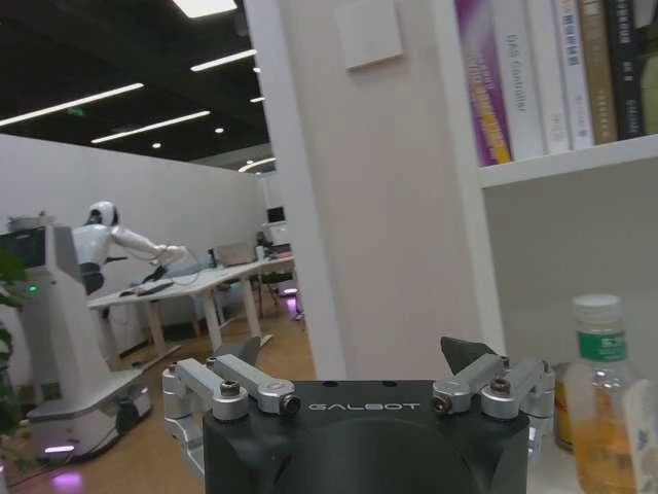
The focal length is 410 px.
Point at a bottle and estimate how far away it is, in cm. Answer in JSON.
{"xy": [597, 381], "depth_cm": 37.8}
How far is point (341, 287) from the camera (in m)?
0.66
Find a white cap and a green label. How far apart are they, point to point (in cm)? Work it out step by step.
White cap: at (597, 308), depth ≈ 37.6 cm
Green label: at (597, 347), depth ≈ 37.9 cm
Offset in the image plane ≈ 3.7 cm
Depth offset = 37.9 − 37.6 = 0.3 cm
Straight-line distance = √(offset in the image plane² + depth offset²) = √(3.7² + 0.3²) = 3.7 cm
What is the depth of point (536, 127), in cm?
39.8
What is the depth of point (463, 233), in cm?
60.2
